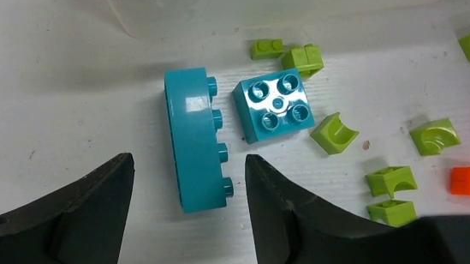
Input: Switching this landscape shot to portrait by rotating it 90 degrees to the right, is the lime green brick located at <388, 180> below or above the long teal lego located at <193, 122>?
Output: below
Input: If the arm was aimed at the long teal lego located at <193, 122> but stopped at the lime green lego located at <333, 136>, on which side of its target did it miss, right or left?
Output: right
Input: Trimming one side off the image so that the lime green lego located at <333, 136> stays in, which side goes, the left or right?
Output: left
Input: To set a cup down right next to the lime green brick located at <388, 180>, which side of the image should it go on, right or left?
Output: right
